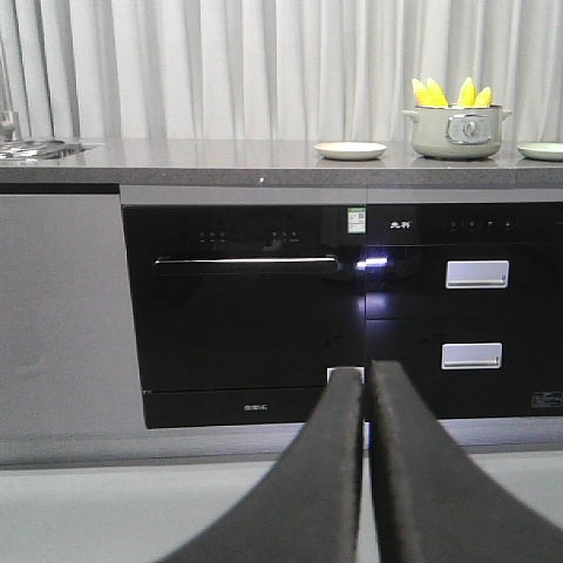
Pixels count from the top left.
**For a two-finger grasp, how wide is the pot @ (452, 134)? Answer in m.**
~0.129 m

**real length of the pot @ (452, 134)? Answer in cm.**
~22.6 cm

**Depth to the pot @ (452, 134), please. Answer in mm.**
~1486 mm

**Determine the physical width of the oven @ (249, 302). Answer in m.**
~0.574 m

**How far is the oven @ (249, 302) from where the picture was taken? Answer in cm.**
~148.5 cm

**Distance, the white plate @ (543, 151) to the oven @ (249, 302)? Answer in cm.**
~86.2 cm

